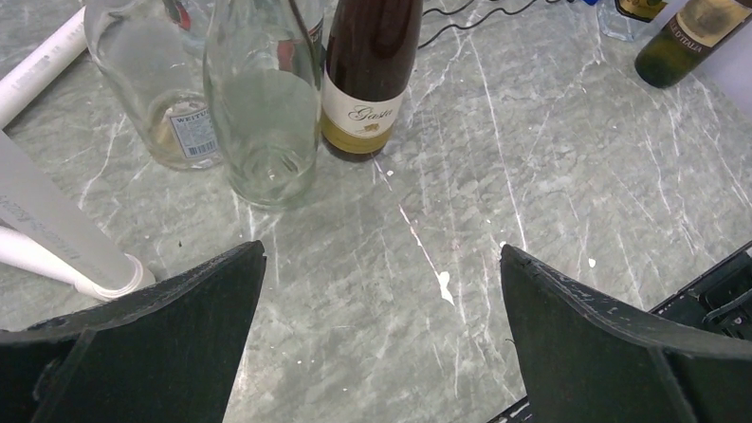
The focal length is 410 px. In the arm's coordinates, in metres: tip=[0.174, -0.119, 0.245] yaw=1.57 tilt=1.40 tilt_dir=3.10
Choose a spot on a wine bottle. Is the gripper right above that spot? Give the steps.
Wine bottle: pixel (373, 45)
Going straight down, the gripper lands at: (325, 353)
Offset right in the image: about 0.003 m
Offset up in the image: about 0.196 m
Image right, in the arm's axes = (cos(yaw), sin(yaw)) = (cos(1.57), sin(1.57)) = (0.001, 1.000)
Image up, in the arm's axes = (-sin(yaw), cos(yaw)) = (-1.000, 0.001)
Move = offset right * image right + offset up * image up = 0.003 * (0.001, 1.000) + 0.196 * (-1.000, 0.001) = (-0.196, 0.003) m
New position = tip + move = (0.174, -0.119) + (-0.196, 0.003) = (-0.022, -0.116) m
Length of the move = sqrt((-0.196)^2 + 0.003^2) = 0.196 m
Lined up (within 0.02 m)? 0.196 >= 0.02, so no
